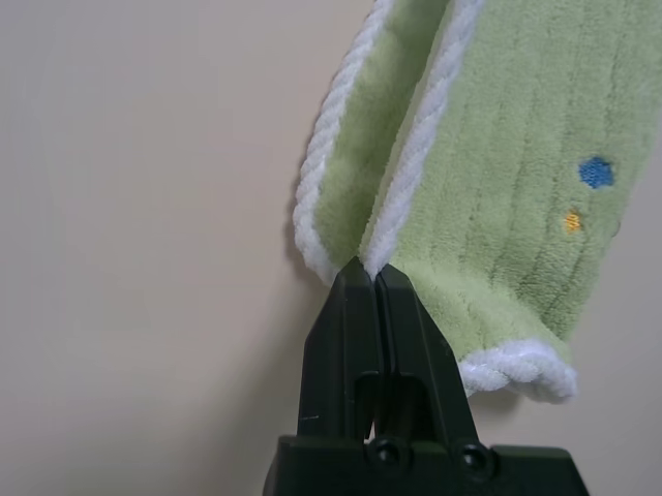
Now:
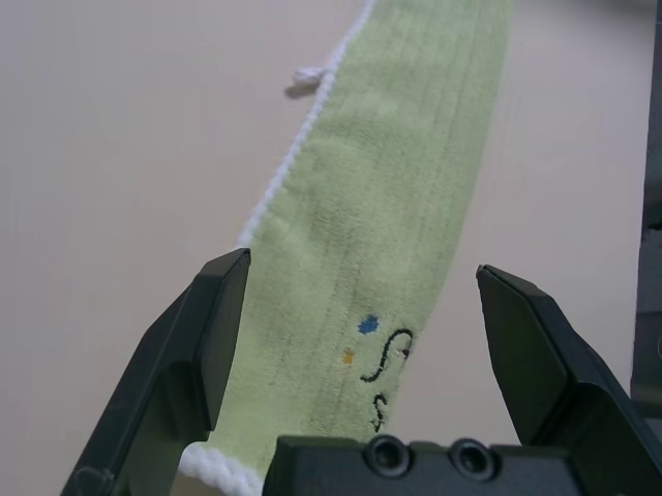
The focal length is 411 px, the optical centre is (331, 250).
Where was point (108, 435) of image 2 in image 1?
on the gripper
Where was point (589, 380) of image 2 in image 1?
on the gripper
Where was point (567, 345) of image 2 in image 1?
on the gripper
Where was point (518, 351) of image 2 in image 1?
on the gripper
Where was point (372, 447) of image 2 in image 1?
on the gripper
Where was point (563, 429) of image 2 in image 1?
on the gripper
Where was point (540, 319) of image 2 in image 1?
on the gripper
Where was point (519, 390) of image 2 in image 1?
on the gripper
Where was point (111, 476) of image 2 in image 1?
on the gripper
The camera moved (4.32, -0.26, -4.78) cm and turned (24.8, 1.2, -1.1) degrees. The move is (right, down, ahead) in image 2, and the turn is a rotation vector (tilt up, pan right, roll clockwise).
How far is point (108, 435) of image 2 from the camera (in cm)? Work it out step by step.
In image 1: it moves with the camera, so can't triangulate
Depth ≈ 6.4 cm
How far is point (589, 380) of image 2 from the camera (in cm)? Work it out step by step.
In image 1: it moves with the camera, so can't triangulate
Depth ≈ 7.5 cm
